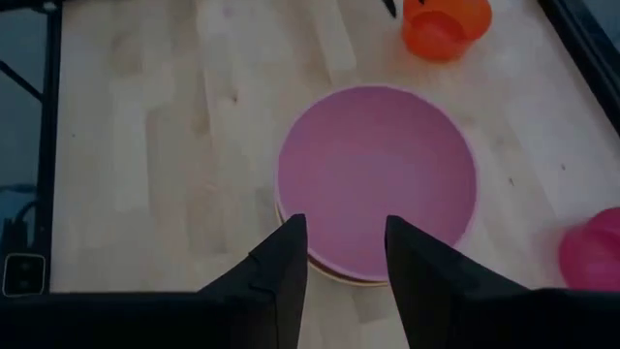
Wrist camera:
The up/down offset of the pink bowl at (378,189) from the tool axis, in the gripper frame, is 0.049 m down.
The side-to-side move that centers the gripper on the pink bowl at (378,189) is 0.045 m to the right.
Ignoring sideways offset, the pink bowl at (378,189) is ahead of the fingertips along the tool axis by 0.153 m.
